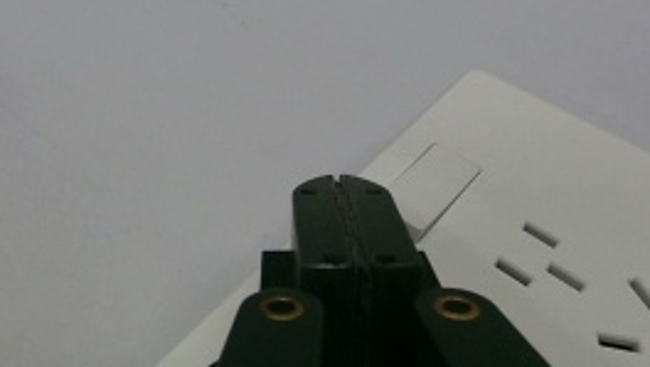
The camera sees point 528,210 at a depth of 128 millimeters.
The camera sees point 562,341 at a depth of 108 millimeters.
The camera sees point 486,240 at a depth of 122 millimeters.
The camera sees point 377,277 at a depth of 75 millimeters.
